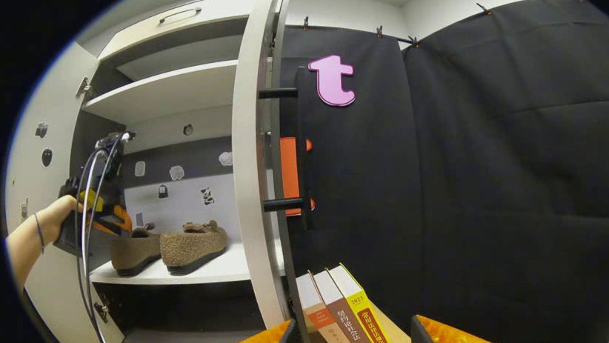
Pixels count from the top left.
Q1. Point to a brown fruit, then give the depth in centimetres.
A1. I don't see any brown fruit in this image.

Q2. What's the distance to the spot at pixel (229, 144) from the camera position? Tell me briefly.
A2. That's 71.0 cm.

Q3. Is the shelf at (213, 272) in excess of 30 cm from the lens? Write 1 for yes and 0 for no.
A3. 1

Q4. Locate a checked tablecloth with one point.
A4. I can't tell, because I don't see any checked tablecloth.

Q5. Quick one: depth of the spot at pixel (213, 277)? Tell me briefly.
A5. 38.1 cm or so.

